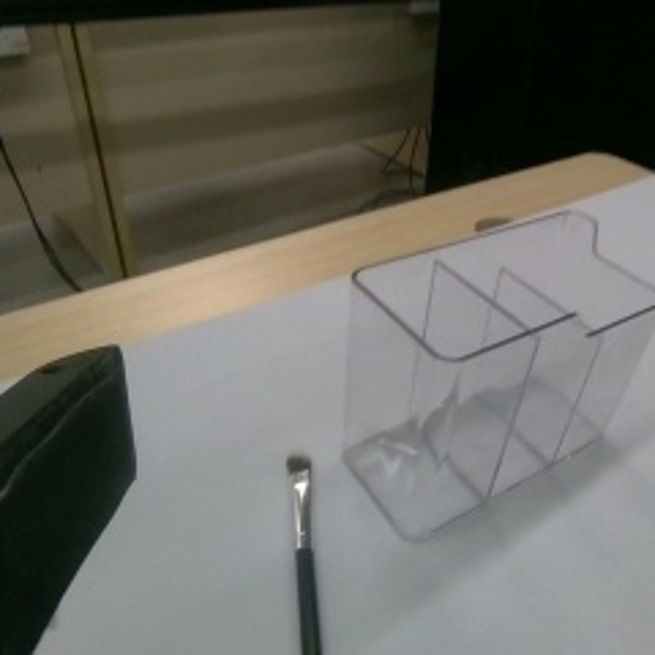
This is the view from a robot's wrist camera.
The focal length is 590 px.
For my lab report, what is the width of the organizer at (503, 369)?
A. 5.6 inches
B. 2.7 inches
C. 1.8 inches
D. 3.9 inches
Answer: A
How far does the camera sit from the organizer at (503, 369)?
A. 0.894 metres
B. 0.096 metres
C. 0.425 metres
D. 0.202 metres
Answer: D
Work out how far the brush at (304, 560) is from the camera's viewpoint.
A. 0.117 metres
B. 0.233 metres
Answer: B
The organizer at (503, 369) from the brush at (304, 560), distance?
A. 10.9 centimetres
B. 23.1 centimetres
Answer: A
